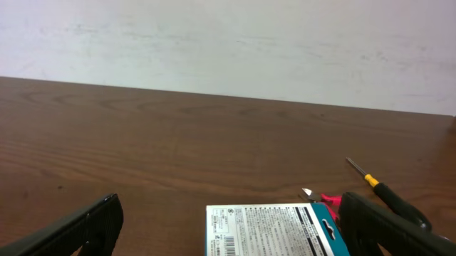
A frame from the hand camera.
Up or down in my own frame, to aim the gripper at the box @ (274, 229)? down
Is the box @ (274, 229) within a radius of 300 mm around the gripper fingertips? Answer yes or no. yes
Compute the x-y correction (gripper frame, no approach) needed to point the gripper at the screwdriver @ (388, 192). right 230 mm, down 149 mm
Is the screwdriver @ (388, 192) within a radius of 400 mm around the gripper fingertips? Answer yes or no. yes
